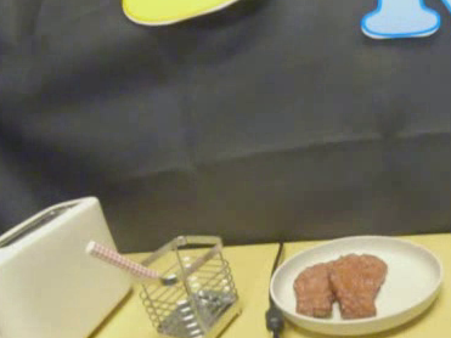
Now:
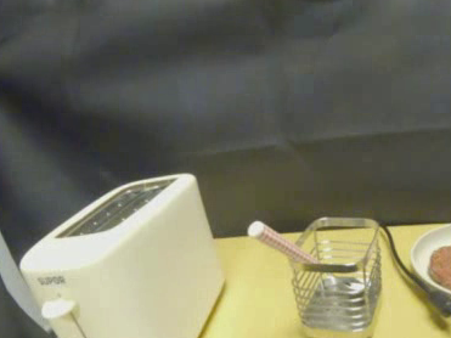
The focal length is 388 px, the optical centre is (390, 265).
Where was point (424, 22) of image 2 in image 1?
[317, 34]
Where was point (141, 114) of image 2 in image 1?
[81, 142]
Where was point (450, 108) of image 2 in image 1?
[341, 120]
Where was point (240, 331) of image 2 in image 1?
[120, 332]
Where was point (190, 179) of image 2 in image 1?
[93, 201]
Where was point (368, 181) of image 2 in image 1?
[267, 197]
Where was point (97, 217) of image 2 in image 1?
[19, 234]
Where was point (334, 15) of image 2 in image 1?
[227, 39]
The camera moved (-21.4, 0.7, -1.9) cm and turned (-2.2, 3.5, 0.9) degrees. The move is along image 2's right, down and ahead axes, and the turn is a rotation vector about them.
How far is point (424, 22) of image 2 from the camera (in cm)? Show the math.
Match in image 1: (317, 34)
Lens distortion: too large to triangulate
Depth by eye ≈ 49.9 cm
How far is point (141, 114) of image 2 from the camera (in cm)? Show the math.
Match in image 1: (81, 142)
Lens distortion: too large to triangulate
Depth by eye ≈ 50.8 cm
